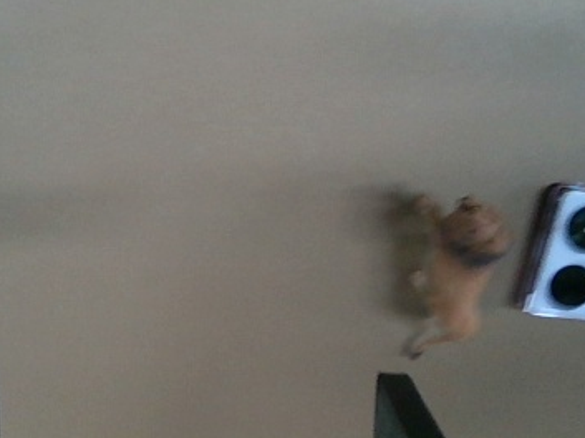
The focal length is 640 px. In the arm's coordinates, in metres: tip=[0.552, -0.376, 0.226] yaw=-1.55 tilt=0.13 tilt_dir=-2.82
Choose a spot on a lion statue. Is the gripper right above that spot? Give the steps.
Lion statue: at (458, 272)
Going straight down, the gripper lands at: (195, 188)
Offset right in the picture ≈ 0.143 m
Offset up in the picture ≈ -0.038 m
Picture right, in the arm's axes = (cos(yaw), sin(yaw)) = (cos(-1.55), sin(-1.55)) = (0.021, -1.000)
Picture up, in the arm's axes = (-sin(yaw), cos(yaw)) = (1.000, 0.021)
Move = offset right * picture right + offset up * picture up = 0.143 * (0.021, -1.000) + (-0.038) * (1.000, 0.021) = (-0.035, -0.144) m
Target = tip + move = (0.552, -0.376) + (-0.035, -0.144) = (0.517, -0.520) m
Distance to move = sqrt((-0.035)^2 + (-0.144)^2) = 0.148 m
Lined up (within 0.02 m)? 0.148 >= 0.02, so no
